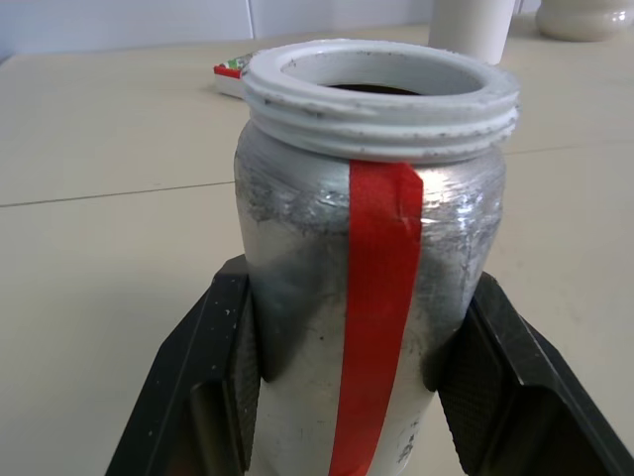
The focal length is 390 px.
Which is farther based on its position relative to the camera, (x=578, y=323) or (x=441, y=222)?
(x=578, y=323)

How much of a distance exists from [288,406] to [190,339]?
0.091ft

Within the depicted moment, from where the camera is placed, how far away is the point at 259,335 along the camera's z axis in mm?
74

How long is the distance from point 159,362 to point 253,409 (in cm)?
2.2

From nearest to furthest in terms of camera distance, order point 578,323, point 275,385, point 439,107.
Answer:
point 439,107, point 275,385, point 578,323

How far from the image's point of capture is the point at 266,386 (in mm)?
81

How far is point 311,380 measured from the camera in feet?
0.231

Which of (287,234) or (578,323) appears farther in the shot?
(578,323)

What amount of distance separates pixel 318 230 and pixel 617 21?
0.661m

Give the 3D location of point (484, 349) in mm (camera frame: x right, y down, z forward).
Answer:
(27, 18, 63)

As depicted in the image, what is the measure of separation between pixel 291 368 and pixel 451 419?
3.2 cm

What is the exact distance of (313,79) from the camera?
0.073m

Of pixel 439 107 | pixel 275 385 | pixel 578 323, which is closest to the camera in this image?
pixel 439 107

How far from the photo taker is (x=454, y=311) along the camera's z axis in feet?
0.209

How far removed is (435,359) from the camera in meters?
0.070

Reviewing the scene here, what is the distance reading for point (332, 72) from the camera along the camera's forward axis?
0.074 metres

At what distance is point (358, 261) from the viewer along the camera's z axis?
0.056 m

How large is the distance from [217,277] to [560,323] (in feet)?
0.465

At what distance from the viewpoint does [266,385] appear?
0.081m

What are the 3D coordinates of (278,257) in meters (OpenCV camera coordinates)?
(-0.006, 0.003, 0.060)

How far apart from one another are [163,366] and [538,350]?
0.059 meters

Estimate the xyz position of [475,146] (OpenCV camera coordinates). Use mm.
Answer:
(23, -14, 56)
